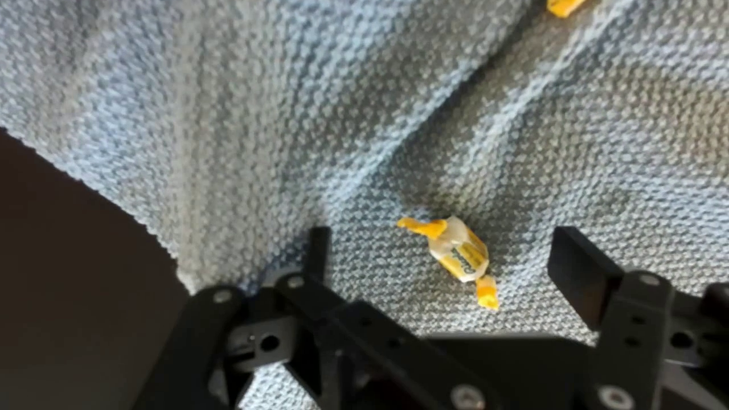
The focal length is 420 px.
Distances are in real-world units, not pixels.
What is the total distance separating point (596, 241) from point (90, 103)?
188 millimetres

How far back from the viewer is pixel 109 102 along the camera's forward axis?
125 mm

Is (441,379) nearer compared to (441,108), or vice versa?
(441,379)

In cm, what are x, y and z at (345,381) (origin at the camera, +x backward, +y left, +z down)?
(-10.1, 0.5, 4.2)

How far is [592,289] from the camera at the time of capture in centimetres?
13.5

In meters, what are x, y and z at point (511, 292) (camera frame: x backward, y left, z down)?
(-0.178, -0.062, 0.037)

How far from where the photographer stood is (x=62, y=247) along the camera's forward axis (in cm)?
16.2

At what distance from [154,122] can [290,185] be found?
0.146 ft

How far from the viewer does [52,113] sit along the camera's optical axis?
0.439ft

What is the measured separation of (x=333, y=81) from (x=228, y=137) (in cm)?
3.4

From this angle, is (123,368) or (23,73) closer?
(23,73)

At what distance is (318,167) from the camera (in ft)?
0.435

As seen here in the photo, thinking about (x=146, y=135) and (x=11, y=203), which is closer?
(x=146, y=135)

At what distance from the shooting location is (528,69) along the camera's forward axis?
0.128 meters

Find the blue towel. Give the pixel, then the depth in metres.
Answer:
[342,114], 0.128 metres

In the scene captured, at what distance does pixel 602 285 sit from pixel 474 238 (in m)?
0.045

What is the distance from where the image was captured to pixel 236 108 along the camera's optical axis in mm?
113

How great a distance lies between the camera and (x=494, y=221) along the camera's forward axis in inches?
6.47
